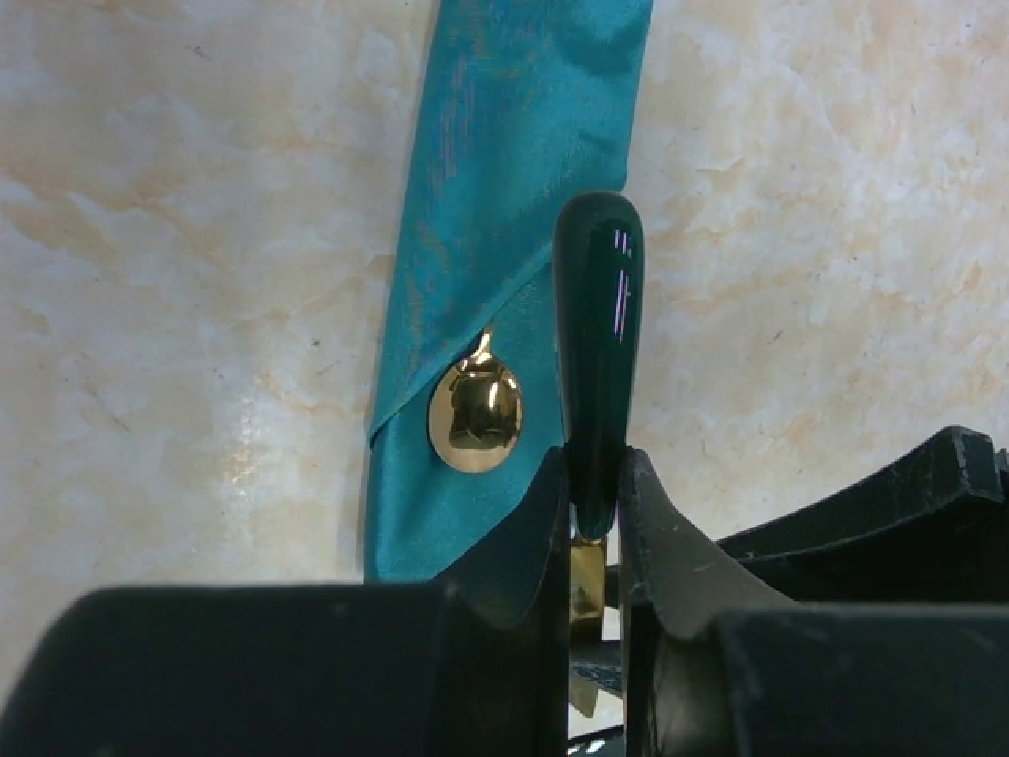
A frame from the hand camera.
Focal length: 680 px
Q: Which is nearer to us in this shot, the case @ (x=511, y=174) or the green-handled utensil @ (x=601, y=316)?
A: The green-handled utensil is closer to the camera.
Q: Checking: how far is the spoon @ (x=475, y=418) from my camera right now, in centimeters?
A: Roughly 27.5 centimeters from the viewpoint.
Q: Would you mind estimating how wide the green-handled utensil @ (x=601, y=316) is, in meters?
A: Maybe 0.014 meters.
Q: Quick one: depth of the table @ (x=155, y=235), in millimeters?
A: The table @ (x=155, y=235) sits about 217 millimeters away.
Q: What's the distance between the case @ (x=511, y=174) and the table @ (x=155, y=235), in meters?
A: Somewhere around 0.119 meters.
